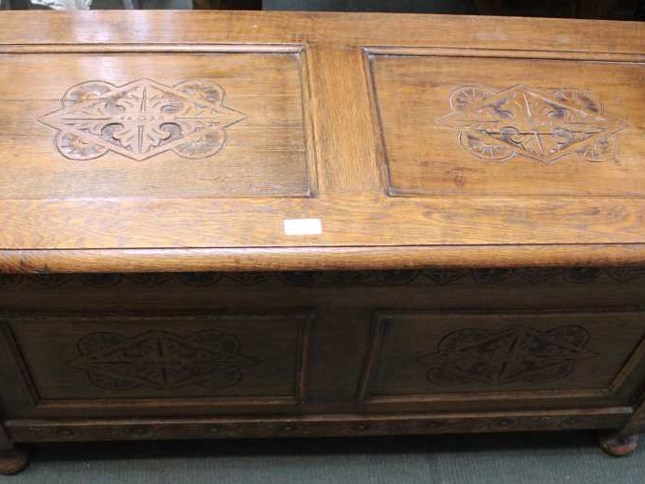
Longest dimension, the raised panel molding at pixel (160, 359) vs the carved rosette medallion at pixel (141, 118): which is greater?
Answer: The raised panel molding
what is distance between the carved decorative band at pixel (349, 278) and the carved rosette medallion at pixel (141, 118)
A rough figure will do.
Answer: About 325 mm
Quick check: how far is the carved panel on lid at pixel (136, 125) from the raised panel molding at pixel (160, 359)? A rough figure will do.
Answer: About 296 mm
Estimate the camera's range to the carved panel on lid at pixel (136, 125). A rough figure will do.
Answer: About 1173 mm
